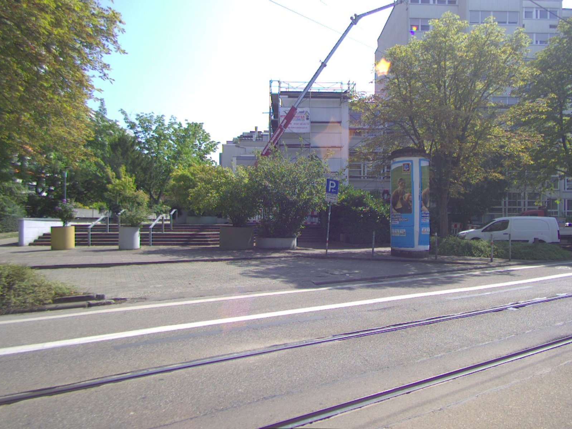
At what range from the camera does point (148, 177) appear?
106ft

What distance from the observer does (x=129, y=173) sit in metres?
27.6

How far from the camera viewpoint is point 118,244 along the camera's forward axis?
52.1 feet

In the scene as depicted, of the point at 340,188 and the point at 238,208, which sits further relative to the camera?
the point at 340,188

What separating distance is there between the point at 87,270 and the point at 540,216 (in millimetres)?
19159

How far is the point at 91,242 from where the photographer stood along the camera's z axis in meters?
18.2

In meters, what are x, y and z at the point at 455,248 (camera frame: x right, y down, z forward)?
(7.47, 1.43, 15.21)

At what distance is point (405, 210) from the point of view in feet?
45.2

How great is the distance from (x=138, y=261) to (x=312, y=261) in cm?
592

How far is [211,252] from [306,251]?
159 inches

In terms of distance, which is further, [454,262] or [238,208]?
[238,208]

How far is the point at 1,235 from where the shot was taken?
21.4 meters

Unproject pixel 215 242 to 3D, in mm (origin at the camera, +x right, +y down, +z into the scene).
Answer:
(-3666, 1399, 18534)

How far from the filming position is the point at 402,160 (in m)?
13.8

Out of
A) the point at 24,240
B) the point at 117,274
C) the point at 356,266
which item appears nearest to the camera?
the point at 117,274

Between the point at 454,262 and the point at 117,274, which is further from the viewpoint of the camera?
the point at 454,262

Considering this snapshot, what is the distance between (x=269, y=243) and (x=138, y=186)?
66.3ft

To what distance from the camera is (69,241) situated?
16.0 m

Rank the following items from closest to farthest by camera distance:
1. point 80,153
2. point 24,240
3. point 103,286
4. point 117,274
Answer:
point 103,286 < point 80,153 < point 117,274 < point 24,240

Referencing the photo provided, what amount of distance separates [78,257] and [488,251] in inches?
594

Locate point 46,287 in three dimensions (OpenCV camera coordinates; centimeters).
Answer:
(-458, 135, 694)

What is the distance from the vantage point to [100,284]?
28.9 feet

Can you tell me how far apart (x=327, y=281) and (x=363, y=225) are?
33.8ft
